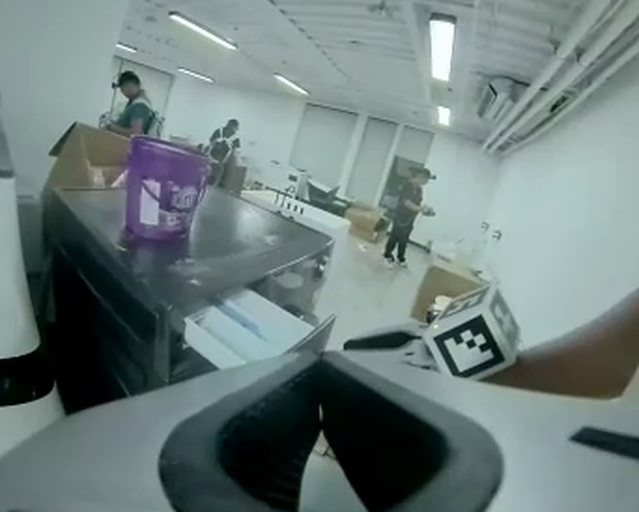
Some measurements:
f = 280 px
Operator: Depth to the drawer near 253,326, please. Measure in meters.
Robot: 0.466 meters
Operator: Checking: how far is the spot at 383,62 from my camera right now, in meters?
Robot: 3.402 meters
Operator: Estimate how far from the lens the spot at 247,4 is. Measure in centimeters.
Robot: 259.4 centimeters
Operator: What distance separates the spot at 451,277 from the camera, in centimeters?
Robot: 265.1 centimeters
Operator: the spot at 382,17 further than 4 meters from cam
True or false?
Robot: false
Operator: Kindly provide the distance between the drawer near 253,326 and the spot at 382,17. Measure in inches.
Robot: 130.1 inches
